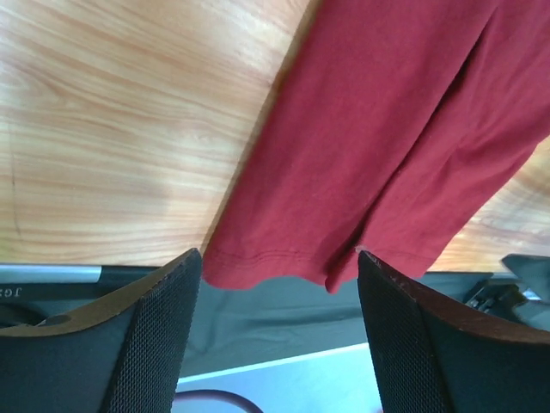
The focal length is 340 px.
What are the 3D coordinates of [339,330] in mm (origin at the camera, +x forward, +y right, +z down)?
(349, 61, 127)

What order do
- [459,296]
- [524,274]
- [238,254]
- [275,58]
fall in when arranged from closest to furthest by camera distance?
[275,58]
[238,254]
[524,274]
[459,296]

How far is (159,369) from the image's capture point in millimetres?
97

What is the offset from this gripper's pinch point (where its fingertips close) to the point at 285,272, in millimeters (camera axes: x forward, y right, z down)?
(74, 4, 22)

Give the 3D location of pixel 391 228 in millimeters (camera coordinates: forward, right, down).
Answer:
(244, 81, 14)

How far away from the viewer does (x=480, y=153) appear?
0.772 feet

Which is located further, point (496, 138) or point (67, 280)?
point (496, 138)

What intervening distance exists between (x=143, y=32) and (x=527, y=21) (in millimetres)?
192

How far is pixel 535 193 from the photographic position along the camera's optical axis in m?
0.343

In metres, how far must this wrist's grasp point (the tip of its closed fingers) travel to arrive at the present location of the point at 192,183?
0.052

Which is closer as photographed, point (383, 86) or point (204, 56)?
point (204, 56)

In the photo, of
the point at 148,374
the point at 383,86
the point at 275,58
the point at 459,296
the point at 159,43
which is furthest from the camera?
the point at 459,296

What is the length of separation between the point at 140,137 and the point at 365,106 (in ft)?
0.349

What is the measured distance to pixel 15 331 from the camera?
0.046 metres

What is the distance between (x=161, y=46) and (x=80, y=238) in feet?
0.302

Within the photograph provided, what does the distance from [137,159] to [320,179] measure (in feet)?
0.310

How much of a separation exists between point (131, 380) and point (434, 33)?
18.1 centimetres

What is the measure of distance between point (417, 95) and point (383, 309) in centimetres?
11.6

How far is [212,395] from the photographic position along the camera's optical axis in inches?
12.08

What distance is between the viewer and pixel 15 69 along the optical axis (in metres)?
0.102

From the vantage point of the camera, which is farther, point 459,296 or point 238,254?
point 459,296

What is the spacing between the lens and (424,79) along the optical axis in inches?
6.55

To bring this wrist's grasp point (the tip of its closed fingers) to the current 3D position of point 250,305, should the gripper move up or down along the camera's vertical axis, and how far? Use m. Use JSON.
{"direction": "down", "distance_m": 0.049}

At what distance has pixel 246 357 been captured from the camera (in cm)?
29.1

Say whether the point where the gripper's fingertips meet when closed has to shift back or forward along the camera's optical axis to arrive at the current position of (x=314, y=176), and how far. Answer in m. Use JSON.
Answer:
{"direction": "forward", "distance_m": 0.035}

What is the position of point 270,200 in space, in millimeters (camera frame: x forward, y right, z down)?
(174, -5, -5)

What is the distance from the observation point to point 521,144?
0.243 meters
